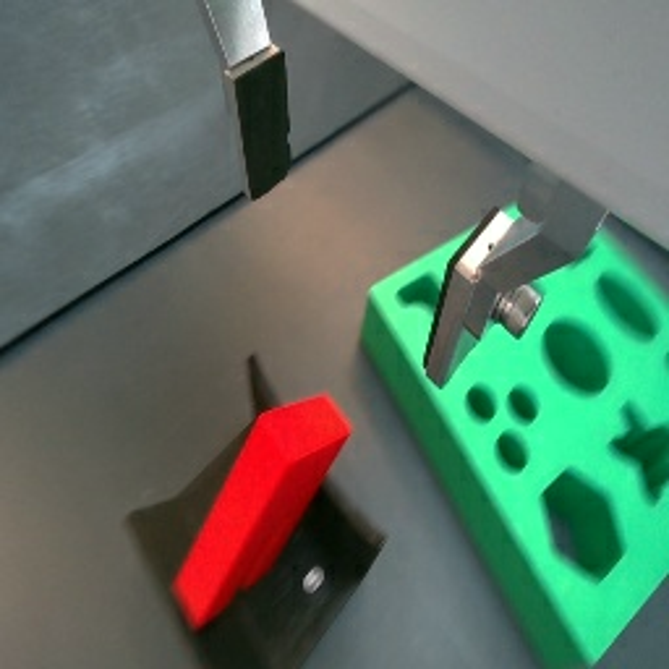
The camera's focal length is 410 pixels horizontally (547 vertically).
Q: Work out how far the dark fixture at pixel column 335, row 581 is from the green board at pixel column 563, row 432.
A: 17.8 centimeters
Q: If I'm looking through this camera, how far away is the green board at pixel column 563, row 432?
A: Maybe 28.7 centimeters.
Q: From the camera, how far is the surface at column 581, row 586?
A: It's roughly 24.3 centimeters from the lens.
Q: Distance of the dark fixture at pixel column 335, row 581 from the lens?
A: Its depth is about 27.4 centimeters.
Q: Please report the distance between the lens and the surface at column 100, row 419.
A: The depth is 31.5 centimeters.
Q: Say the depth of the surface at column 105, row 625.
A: Looks like 25.8 centimeters.
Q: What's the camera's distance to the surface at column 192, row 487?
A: Somewhere near 29.3 centimeters.
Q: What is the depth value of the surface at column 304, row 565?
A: 27.6 centimeters from the camera.
